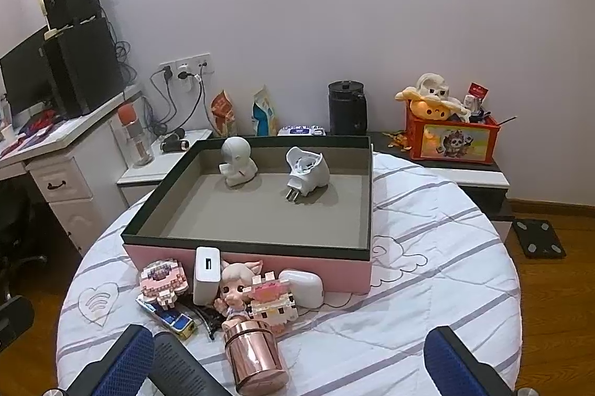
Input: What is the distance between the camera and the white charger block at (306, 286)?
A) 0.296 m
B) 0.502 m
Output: A
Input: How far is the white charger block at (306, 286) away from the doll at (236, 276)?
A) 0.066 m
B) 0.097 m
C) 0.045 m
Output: A
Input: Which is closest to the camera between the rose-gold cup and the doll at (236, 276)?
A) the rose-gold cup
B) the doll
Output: A
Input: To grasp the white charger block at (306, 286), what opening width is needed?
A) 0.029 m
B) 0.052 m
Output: A
